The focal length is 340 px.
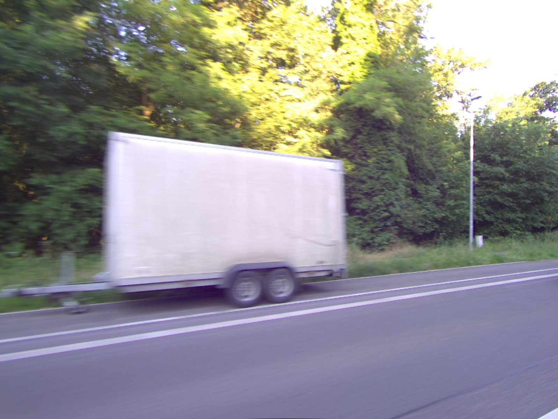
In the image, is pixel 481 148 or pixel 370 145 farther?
pixel 481 148

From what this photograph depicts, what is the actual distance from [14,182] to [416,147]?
62.6ft

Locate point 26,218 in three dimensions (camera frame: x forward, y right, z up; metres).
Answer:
(11.73, -8.40, -0.28)

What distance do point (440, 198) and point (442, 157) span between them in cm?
242

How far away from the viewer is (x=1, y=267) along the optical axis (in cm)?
994

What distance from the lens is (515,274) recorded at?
31.1 feet

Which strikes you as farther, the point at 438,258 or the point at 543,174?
the point at 543,174

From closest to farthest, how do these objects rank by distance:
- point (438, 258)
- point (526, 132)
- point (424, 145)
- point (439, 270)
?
point (439, 270) < point (438, 258) < point (424, 145) < point (526, 132)

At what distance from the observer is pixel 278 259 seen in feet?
21.8

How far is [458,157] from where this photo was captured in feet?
75.8

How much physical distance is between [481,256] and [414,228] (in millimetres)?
5863

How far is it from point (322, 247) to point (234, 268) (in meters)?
2.05

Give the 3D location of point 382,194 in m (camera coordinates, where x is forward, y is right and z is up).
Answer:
(16.74, 5.13, 0.70)

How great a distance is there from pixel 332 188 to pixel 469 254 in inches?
340

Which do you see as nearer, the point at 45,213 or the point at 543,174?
the point at 45,213

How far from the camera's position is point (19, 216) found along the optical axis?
37.4ft

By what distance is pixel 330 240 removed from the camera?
735 cm

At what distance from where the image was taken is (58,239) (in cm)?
1113

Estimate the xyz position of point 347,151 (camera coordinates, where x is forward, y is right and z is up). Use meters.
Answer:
(18.07, 3.65, 2.92)

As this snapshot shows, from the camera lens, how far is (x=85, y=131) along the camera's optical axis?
36.8 feet

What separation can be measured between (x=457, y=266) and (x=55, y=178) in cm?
1354

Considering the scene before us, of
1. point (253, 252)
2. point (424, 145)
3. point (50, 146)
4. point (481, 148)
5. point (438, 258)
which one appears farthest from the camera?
point (481, 148)

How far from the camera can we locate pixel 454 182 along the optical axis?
67.2 ft
